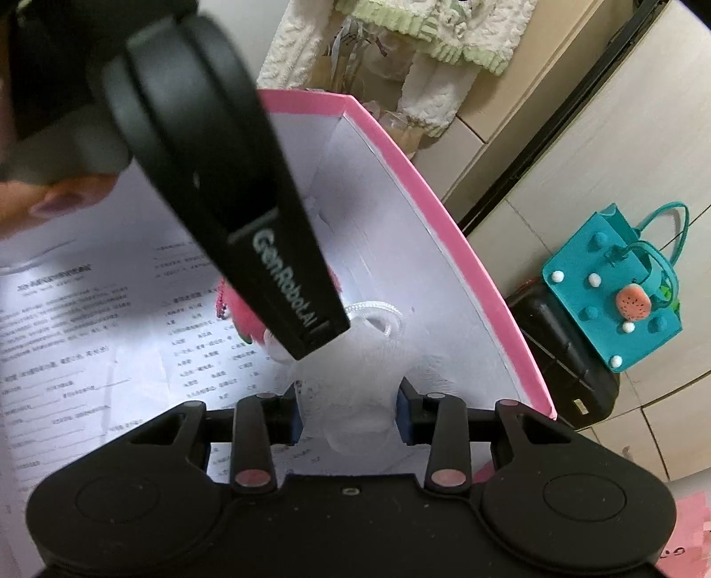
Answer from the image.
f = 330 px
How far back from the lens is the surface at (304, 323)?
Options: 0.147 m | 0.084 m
0.084 m

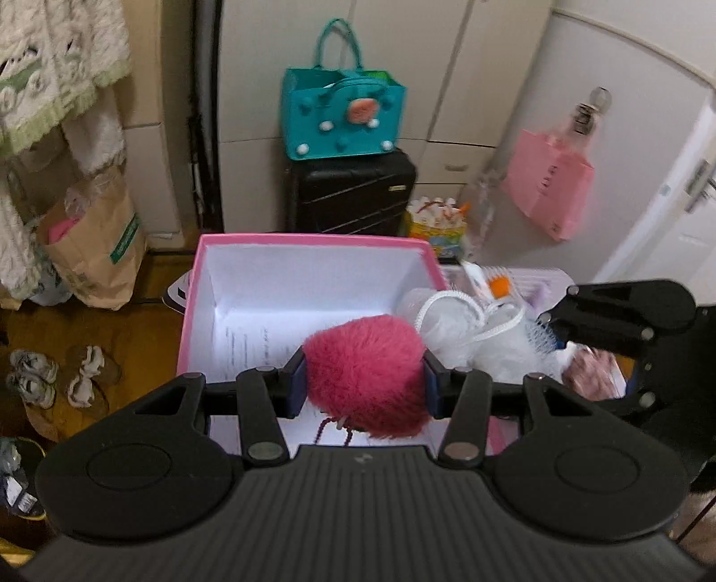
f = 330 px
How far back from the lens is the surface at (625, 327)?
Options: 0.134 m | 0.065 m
0.134 m

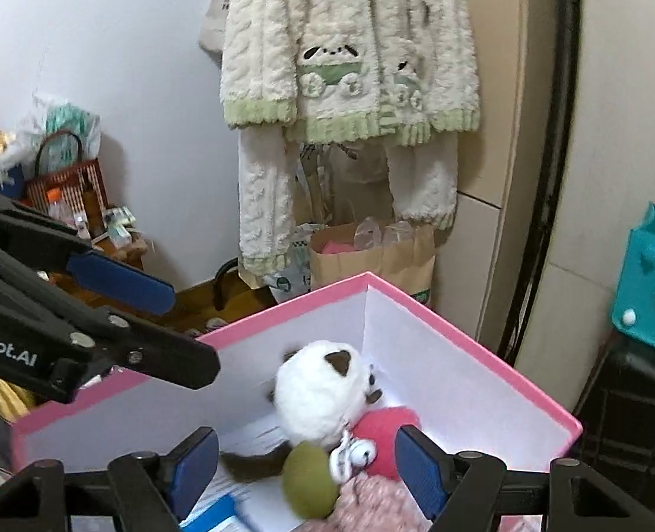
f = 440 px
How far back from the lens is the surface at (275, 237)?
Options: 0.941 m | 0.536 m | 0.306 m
0.941 m

